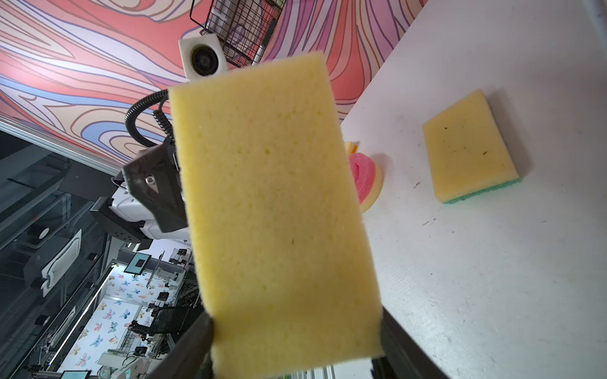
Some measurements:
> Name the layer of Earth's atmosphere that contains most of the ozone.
The stratosphere
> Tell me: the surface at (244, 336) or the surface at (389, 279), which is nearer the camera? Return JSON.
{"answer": "surface at (244, 336)"}
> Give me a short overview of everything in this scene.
A yellow sponge is held up close to the camera between dark gripper fingers, above a pale tabletop where another yellow sponge with a green underside and a small pink and yellow item lie. Behind the table is a panel with a colourful swirling pattern, along with a black wire basket and some robotic equipment. The rest of the room, with more equipment and a dark ceiling, shows off to the side.
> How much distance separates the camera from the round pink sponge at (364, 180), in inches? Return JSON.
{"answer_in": 13.8}
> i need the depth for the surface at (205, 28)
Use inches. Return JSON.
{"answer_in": 18.9}
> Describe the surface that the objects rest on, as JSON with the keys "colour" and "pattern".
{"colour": "white or light grey", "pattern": "plain"}
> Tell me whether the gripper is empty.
No, it's holding something.
